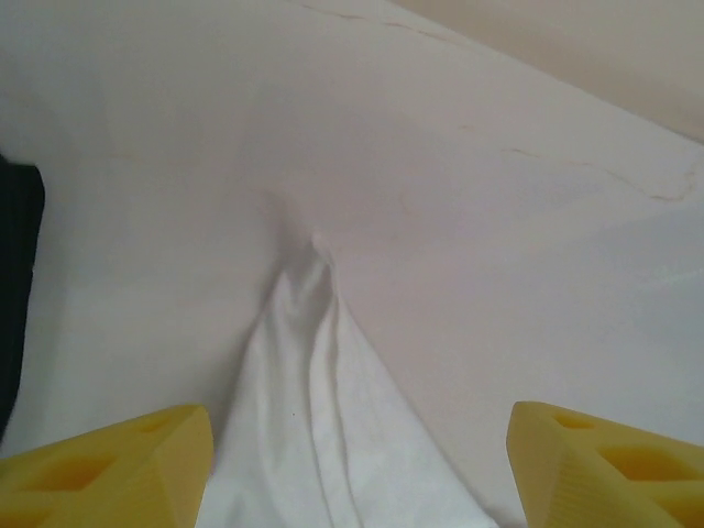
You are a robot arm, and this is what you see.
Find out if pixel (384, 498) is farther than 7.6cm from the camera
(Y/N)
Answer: Y
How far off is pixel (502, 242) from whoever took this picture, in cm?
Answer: Its depth is about 24.4cm.
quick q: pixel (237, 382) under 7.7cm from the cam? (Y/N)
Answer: N
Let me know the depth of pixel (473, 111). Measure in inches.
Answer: Its depth is about 10.0in.
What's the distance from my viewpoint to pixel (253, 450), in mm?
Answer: It's 172mm away.
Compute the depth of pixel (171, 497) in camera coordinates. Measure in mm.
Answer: It's about 76mm away.
